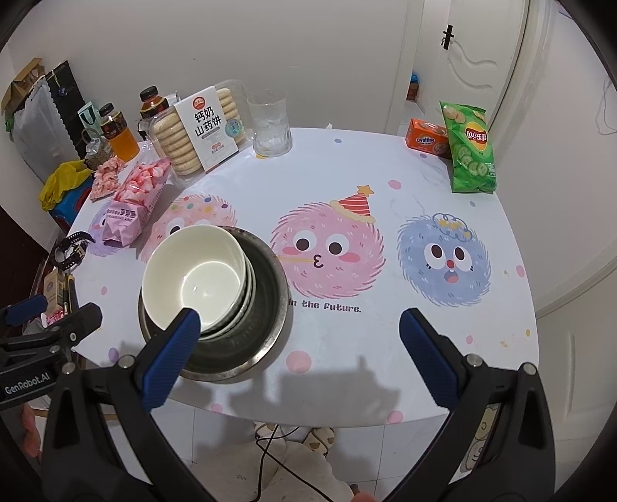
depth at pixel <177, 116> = 328 mm
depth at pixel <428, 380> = 75 mm
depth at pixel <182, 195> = 394 mm
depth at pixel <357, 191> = 384 mm
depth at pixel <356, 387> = 232 mm
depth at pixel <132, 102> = 875 mm
